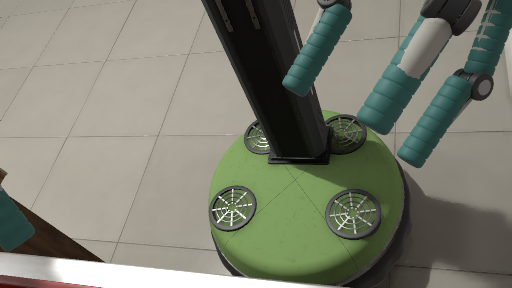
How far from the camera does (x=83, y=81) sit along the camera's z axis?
2193 millimetres

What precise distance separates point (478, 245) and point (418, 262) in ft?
0.538

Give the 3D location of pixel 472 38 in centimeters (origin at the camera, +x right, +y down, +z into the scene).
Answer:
(77.7, -37.9, 165.8)

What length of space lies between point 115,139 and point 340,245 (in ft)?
3.743

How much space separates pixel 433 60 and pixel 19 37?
9.427ft

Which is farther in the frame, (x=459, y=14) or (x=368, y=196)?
(x=368, y=196)

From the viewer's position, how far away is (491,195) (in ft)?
4.305

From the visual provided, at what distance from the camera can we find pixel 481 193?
1.324 meters

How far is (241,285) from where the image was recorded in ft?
1.258

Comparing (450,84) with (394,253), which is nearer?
(450,84)

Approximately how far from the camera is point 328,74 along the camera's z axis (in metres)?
1.761

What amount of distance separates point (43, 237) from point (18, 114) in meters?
1.431

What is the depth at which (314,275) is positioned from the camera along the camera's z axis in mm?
1107

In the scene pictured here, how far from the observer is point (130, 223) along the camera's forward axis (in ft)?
5.340

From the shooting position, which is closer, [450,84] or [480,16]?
[450,84]

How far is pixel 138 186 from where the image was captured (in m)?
1.716

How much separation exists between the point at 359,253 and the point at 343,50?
0.951 metres

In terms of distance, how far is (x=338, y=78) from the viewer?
1.735m

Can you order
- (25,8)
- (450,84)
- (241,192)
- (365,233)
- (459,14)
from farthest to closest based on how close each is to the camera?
1. (25,8)
2. (241,192)
3. (365,233)
4. (450,84)
5. (459,14)

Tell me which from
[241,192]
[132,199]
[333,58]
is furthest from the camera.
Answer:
[333,58]

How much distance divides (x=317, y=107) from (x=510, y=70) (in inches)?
29.39

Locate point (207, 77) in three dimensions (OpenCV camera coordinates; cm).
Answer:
(-20.5, -28.1, 195.3)

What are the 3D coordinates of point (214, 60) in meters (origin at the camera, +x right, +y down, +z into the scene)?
(-0.180, -0.362, 2.003)
